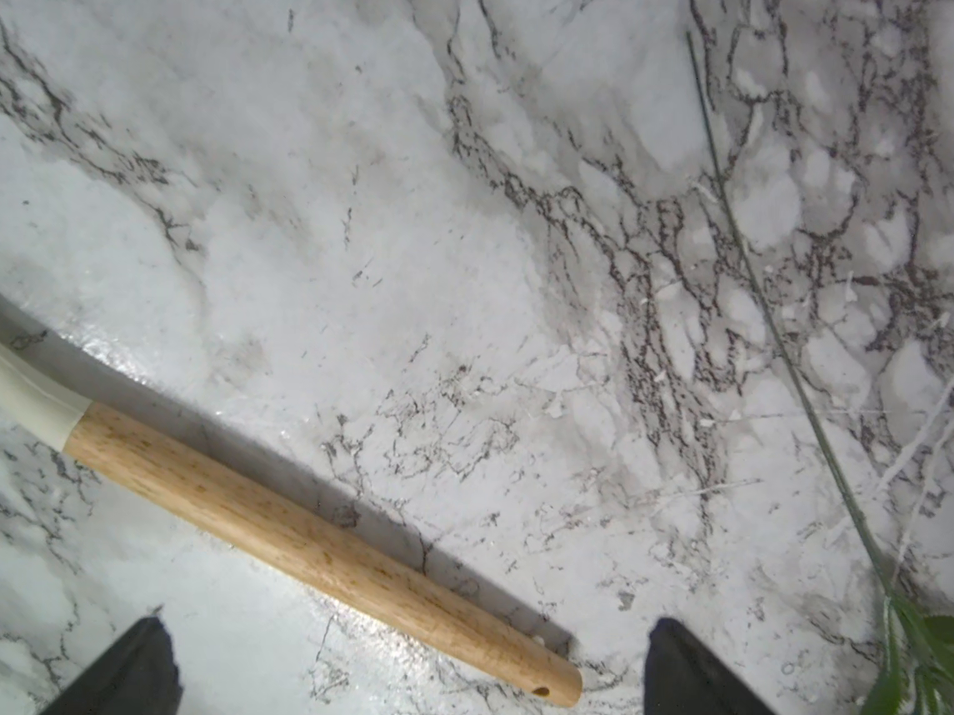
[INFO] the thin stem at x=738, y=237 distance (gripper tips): 147 mm.
